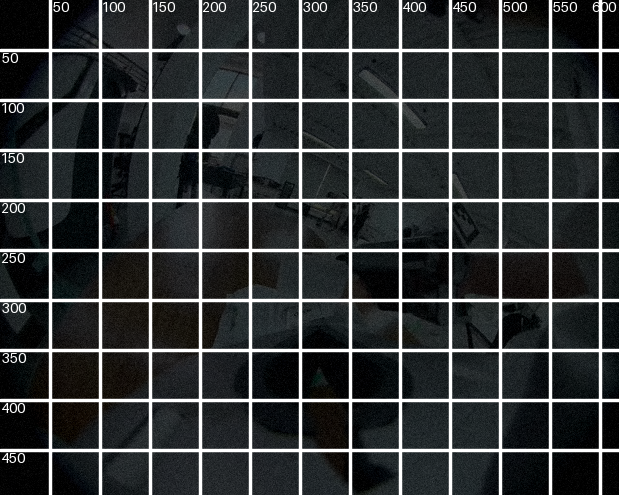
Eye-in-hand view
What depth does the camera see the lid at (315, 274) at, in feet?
roughly 0.5 feet

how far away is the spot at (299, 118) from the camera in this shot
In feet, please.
roughly 10.7 feet

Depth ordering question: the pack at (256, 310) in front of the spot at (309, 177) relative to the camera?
yep

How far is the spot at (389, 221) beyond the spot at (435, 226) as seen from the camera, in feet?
roughly 15.4 feet

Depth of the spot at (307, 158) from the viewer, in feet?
roughly 16.3 feet

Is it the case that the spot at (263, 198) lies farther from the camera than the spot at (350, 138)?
yep

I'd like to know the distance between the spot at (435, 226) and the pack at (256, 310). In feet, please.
roughly 0.8 feet

